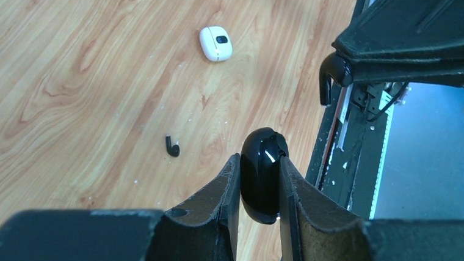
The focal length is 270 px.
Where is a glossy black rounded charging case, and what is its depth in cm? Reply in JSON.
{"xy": [265, 146], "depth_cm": 13.8}
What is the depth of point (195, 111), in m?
0.39
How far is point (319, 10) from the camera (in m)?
0.54
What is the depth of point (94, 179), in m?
0.32
